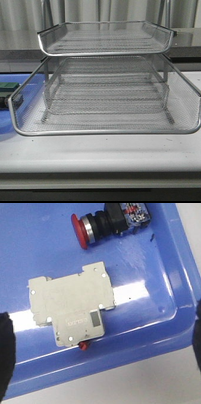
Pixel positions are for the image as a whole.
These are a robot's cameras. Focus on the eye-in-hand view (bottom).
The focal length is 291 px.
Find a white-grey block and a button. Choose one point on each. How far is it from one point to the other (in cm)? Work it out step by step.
White-grey block: pixel (70, 303), depth ≈ 27.0 cm
Button: pixel (109, 219), depth ≈ 29.2 cm
Offset in the image plane ≈ 8.8 cm
Depth offset = 29.2 - 27.0 = 2.2 cm
Distance = sqrt(offset in the image plane^2 + depth offset^2) = sqrt(8.8^2 + 2.2^2) = 9.1 cm
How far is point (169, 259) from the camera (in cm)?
29.6
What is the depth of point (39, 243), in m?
0.32
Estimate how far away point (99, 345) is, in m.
0.29
